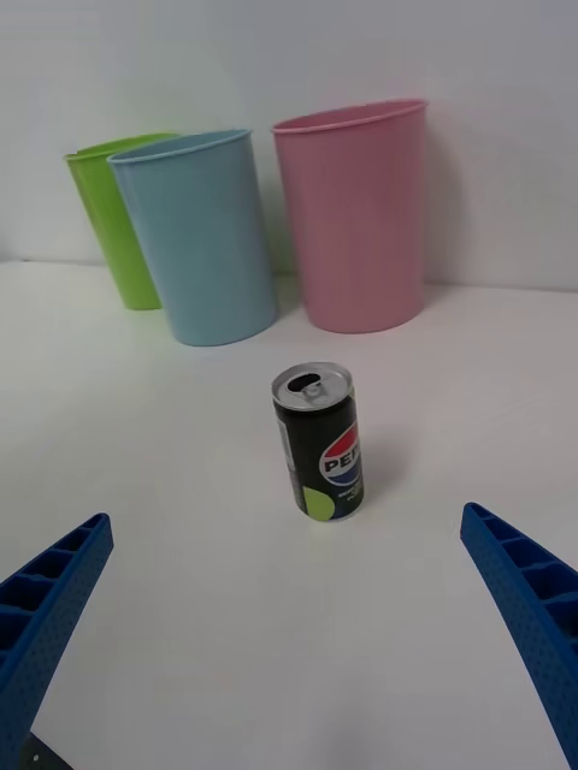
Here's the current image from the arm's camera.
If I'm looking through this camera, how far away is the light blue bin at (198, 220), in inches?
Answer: 19.7 inches
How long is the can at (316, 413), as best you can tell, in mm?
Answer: 111 millimeters
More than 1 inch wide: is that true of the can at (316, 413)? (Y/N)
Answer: Y
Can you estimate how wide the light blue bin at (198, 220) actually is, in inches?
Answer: 5.5 inches
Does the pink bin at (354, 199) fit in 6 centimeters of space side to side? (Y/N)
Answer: N
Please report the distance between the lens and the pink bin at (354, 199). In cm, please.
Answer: 46.6 centimeters
